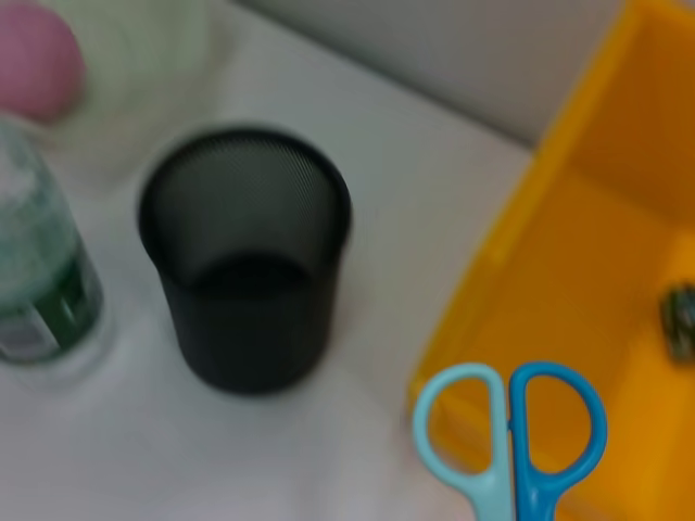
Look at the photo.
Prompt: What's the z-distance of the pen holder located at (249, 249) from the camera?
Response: 34.6cm, roughly.

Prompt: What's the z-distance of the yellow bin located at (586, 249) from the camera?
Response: 40.4cm, roughly.

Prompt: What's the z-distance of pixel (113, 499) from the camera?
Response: 29.9cm, roughly.

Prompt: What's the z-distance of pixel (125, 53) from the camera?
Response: 43.5cm, roughly.

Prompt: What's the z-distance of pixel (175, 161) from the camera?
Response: 27.8cm, roughly.

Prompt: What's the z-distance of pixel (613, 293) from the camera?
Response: 38.9cm, roughly.

